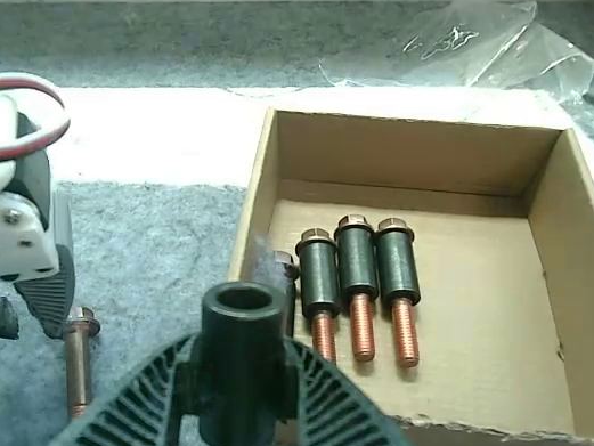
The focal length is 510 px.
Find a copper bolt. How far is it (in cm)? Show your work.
Location: (405, 331)
Edges: (399, 298), (410, 366)
Size in the image = sqrt((410 - 399)^2 + (366 - 298)^2) = 69 px
Real size ≈ 3.2 cm
Depth = focal length * real size / size in the image = 510 * 3.2 / 69 = 23.7 cm
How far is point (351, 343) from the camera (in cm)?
23.6
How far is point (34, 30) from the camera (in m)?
0.407
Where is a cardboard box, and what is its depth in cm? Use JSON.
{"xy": [513, 387], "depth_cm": 22.4}
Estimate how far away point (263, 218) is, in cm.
25.1
